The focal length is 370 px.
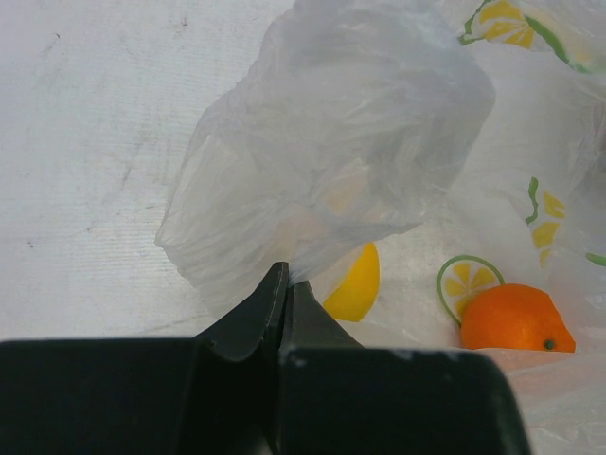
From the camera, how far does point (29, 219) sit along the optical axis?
0.859 feet

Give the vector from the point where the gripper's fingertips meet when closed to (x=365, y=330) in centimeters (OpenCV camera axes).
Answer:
(5.7, 6.3, 15.2)

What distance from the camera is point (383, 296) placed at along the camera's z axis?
0.310 metres

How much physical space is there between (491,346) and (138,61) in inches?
14.28

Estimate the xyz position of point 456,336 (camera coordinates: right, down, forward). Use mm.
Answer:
(134, 91, 319)

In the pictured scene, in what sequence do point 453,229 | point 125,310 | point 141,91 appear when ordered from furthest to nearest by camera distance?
point 453,229 > point 141,91 > point 125,310

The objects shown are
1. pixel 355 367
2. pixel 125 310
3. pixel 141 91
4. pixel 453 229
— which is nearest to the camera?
pixel 355 367

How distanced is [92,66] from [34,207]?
0.385ft

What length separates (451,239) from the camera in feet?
1.091

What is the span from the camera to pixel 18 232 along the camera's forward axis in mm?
259

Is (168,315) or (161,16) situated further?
(161,16)

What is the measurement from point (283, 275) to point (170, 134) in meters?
0.211

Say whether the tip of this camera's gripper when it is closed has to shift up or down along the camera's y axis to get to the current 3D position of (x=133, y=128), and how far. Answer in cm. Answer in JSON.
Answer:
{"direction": "up", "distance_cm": 9.7}

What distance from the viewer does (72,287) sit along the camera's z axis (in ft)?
0.856

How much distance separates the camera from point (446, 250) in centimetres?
33.0

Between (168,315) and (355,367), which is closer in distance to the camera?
(355,367)

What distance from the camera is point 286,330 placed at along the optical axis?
3.34 inches

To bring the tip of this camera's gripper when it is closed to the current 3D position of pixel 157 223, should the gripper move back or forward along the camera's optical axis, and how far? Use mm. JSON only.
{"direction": "forward", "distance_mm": 130}

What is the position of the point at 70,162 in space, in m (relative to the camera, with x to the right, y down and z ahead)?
(-0.171, -0.051, 0.274)

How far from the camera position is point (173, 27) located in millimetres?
307

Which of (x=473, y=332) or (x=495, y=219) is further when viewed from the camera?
(x=495, y=219)

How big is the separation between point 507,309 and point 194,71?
319mm

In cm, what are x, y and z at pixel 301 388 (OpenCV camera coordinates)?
(0.0, 1.3, 3.1)

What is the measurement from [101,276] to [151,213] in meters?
0.056

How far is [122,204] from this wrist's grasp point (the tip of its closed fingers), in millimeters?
185

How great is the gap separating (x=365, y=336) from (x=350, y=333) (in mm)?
12

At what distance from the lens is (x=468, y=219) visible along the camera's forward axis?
13.36 inches
